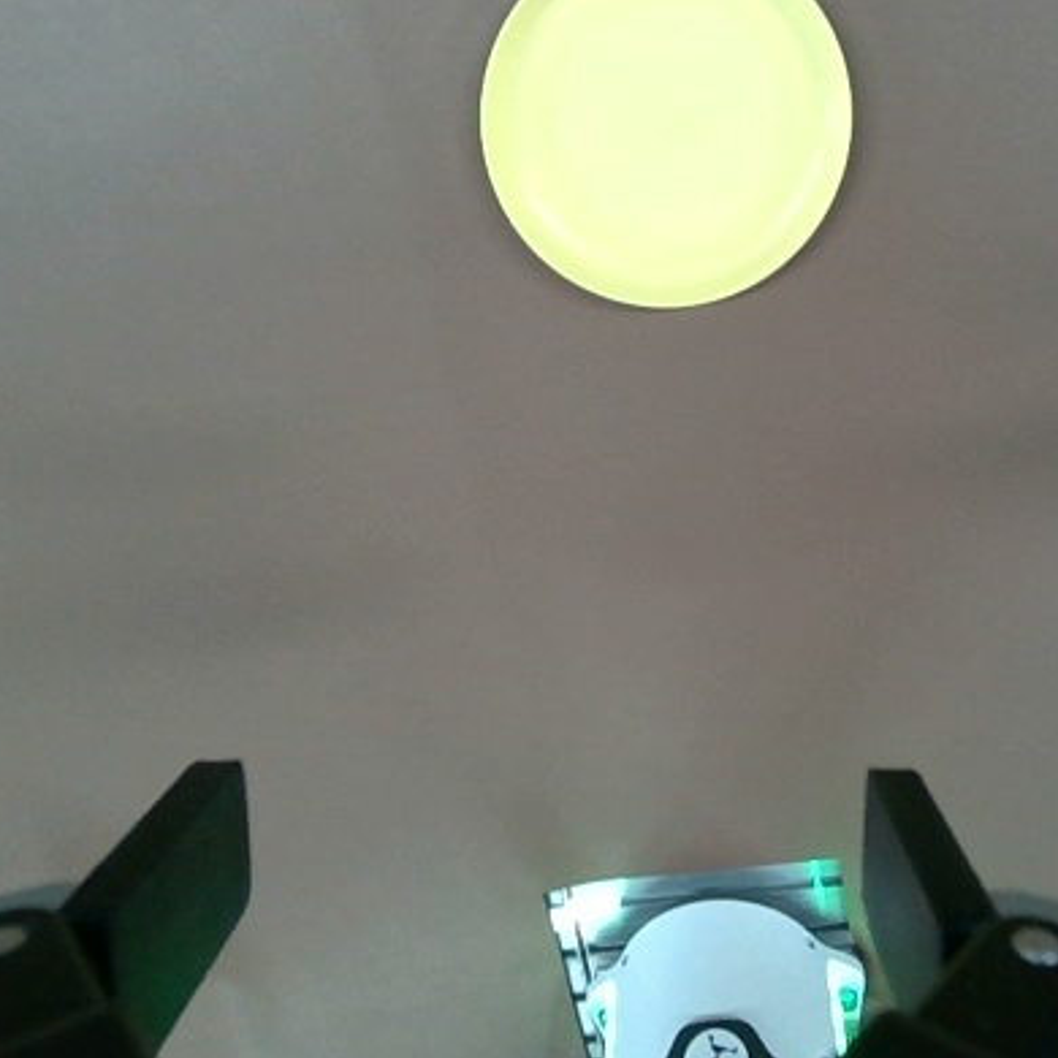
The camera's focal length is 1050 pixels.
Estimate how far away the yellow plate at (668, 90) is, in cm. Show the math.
Physical size ≈ 18.4 cm
Edges: (481, 115), (850, 115)
Size in pixels = 850 − 481 = 369 px
Depth = focal length × physical size ÷ size in pixels = 1050 × 18.4 ÷ 369 = 52.4 cm
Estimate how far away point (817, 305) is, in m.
0.564
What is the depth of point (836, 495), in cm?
59.8
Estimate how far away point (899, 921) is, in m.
0.131
